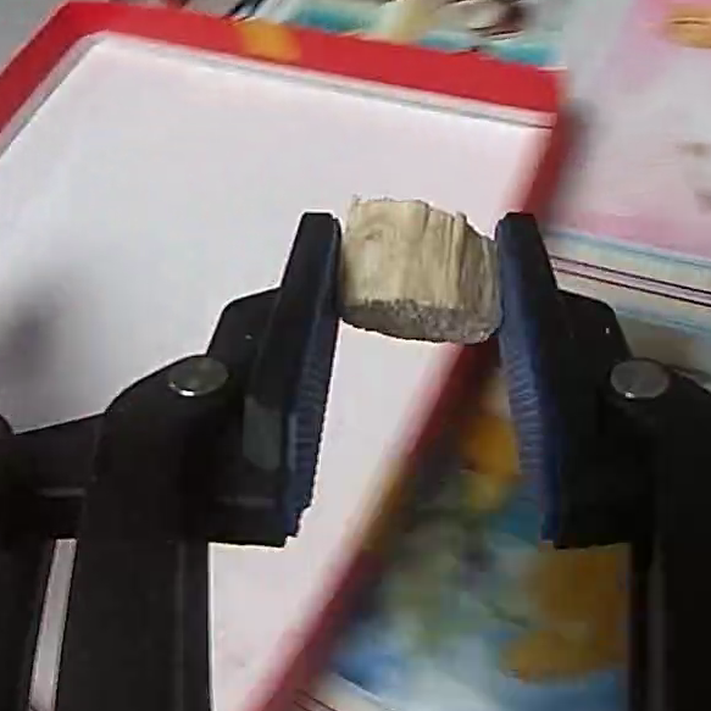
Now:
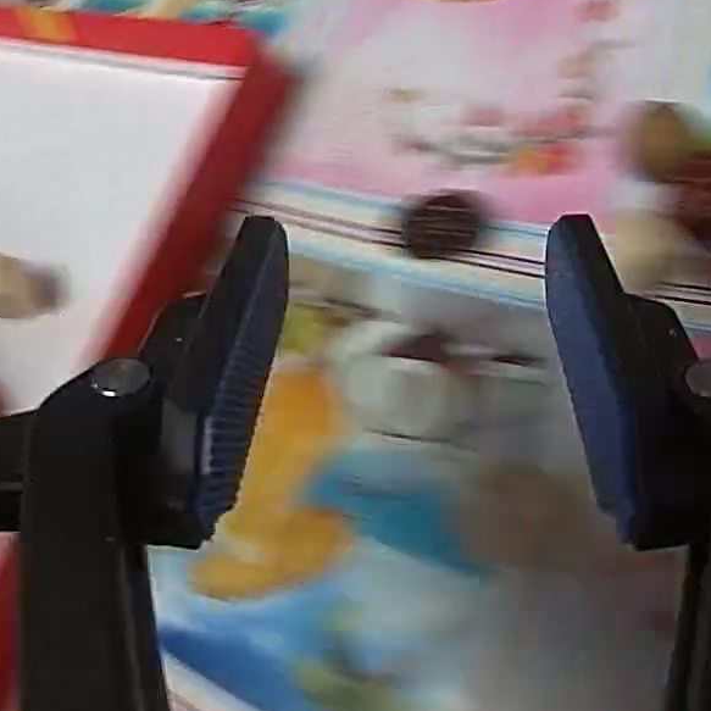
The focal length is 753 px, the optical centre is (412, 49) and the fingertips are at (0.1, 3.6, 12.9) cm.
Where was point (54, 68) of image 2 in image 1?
[266, 87]
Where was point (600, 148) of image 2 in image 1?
out of view
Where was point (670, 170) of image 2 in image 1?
out of view
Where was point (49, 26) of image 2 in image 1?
[265, 41]
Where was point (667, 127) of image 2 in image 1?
out of view
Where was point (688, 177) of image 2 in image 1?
out of view
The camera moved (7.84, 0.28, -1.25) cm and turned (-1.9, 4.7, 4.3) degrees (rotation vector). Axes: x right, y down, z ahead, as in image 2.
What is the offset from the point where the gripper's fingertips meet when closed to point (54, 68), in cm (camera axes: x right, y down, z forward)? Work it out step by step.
Match in image 1: (266, 87)
Lens distortion: too large to triangulate
Depth by eye ≈ 31.0 cm
Right of the camera ≈ -16.0 cm
Down from the camera ≈ 0.9 cm
Offset = (right, down, depth) - fingertips = (-16.0, 0.9, 31.0) - (0.1, 3.6, 12.9) = (-16.1, -2.7, 18.1) cm
Between the fingers? no
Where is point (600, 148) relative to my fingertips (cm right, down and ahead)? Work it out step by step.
Match in image 1: out of view, so can't triangulate
Depth by eye ≈ 21.1 cm
Right of the camera = (x - centre x) · depth / focal length = (600 - 412) · 21.1 / 753 = 5.3 cm
Down from the camera = (y - centre y) · depth / focal length = (148 - 49) · 21.1 / 753 = 2.8 cm
Offset = (right, down, depth) - fingertips = (5.3, 2.8, 21.1) - (0.1, 3.6, 12.9) = (5.2, -0.8, 8.2) cm
Between the fingers? no
